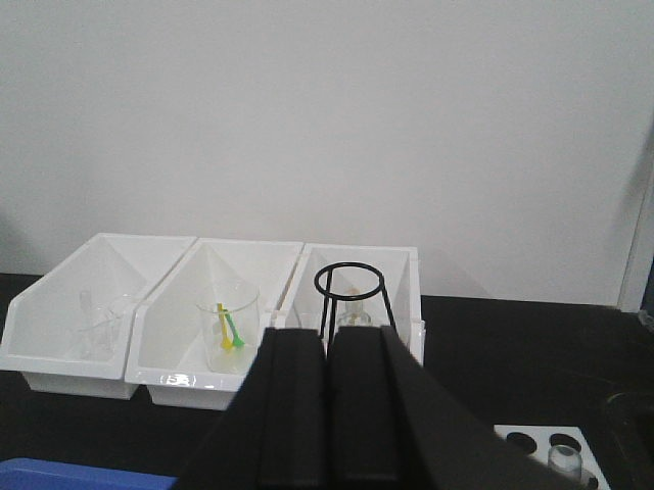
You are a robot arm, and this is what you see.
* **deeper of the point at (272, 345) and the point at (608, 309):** the point at (608, 309)
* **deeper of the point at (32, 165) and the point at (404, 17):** the point at (32, 165)
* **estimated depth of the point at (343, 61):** 661 mm
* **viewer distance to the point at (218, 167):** 750 mm
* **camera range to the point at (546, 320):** 720 mm
